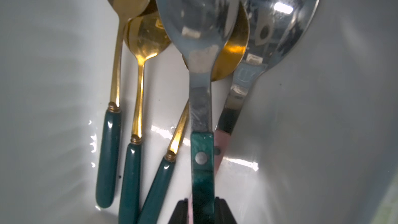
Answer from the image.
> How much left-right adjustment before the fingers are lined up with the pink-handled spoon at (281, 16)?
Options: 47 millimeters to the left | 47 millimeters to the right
47 millimeters to the right
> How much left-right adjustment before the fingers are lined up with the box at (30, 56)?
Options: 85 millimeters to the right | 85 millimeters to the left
85 millimeters to the left
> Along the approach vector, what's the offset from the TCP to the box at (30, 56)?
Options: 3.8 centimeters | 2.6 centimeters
2.6 centimeters
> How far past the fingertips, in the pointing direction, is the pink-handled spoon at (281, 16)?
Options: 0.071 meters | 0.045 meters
0.045 meters
